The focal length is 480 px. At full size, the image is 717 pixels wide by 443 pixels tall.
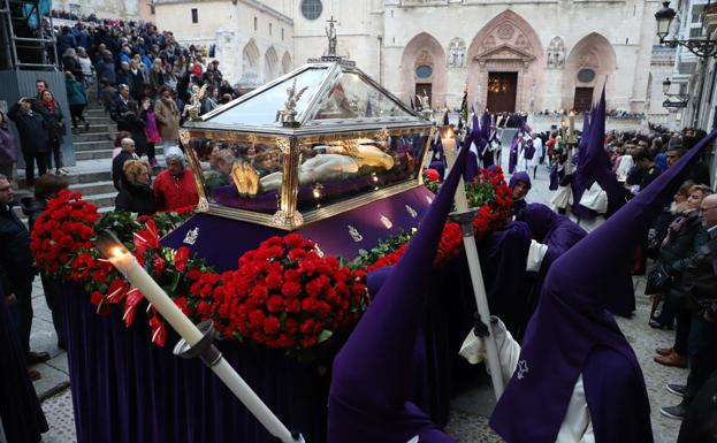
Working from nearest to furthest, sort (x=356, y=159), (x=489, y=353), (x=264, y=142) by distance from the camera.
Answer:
(x=489, y=353) → (x=264, y=142) → (x=356, y=159)

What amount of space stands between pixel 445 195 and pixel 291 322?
3.37 ft

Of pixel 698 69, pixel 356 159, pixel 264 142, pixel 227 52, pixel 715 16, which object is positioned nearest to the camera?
pixel 264 142

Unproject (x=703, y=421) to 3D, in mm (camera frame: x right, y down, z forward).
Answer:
(969, 562, 1338)

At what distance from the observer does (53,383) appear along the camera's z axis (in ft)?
12.3

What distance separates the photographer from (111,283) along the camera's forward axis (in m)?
2.51

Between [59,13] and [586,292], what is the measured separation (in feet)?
98.8

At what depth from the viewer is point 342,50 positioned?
37.7 meters

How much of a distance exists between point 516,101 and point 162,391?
35.9 m

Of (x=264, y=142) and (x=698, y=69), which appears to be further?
(x=698, y=69)

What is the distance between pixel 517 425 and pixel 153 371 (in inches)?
75.3

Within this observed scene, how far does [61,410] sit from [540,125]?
30.5m

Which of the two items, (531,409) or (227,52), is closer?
(531,409)

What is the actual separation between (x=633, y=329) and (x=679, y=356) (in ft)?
2.40

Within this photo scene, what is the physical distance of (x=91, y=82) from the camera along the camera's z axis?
44.6ft

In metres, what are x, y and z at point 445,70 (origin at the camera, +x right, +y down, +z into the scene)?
(6.40, -11.03, 34.85)

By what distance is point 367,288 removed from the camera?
95.2 inches

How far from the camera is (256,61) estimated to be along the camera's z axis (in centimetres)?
3577

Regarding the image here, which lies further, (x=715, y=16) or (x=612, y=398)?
(x=715, y=16)

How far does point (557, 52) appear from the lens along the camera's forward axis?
31.9 meters

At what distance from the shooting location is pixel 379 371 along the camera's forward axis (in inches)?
50.2

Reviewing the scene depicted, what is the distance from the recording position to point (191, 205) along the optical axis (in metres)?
4.43

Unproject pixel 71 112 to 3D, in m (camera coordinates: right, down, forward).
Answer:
(-6.40, -2.45, 10.64)
